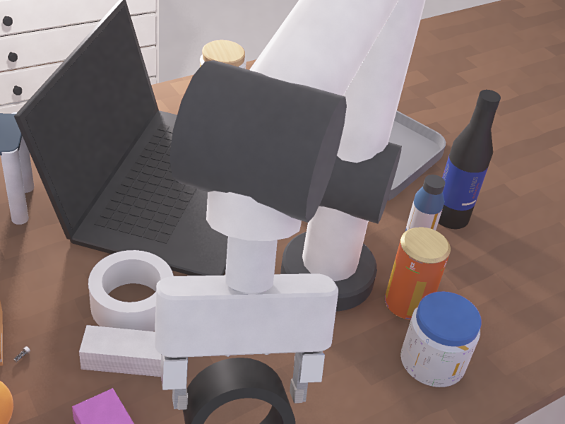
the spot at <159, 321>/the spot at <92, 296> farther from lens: The spot at <92, 296>
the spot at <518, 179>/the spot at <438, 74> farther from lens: The spot at <438, 74>
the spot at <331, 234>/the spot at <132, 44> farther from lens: The spot at <132, 44>
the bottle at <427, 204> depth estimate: 1.180 metres
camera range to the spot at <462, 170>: 1.195 metres
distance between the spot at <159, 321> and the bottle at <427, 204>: 0.601 metres
